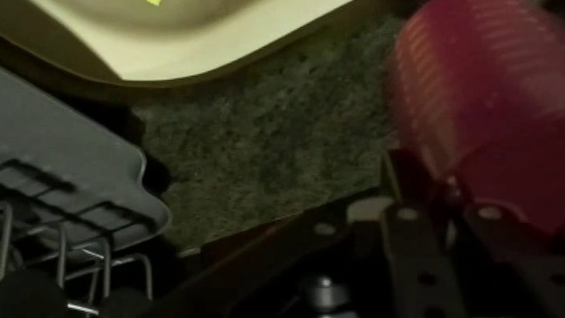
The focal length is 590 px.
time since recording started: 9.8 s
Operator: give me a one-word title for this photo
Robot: countertop
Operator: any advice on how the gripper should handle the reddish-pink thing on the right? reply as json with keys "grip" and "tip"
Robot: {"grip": "gentle but steady, around the sides", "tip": "close slowly so the curved surface doesn't slip or roll"}
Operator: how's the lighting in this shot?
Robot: pretty dim, with dark shadows
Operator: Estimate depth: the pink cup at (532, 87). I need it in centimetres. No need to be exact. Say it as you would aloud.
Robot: fourteen centimetres
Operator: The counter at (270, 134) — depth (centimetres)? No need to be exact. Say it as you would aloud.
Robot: thirty-seven centimetres
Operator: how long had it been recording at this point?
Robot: 9.8 seconds
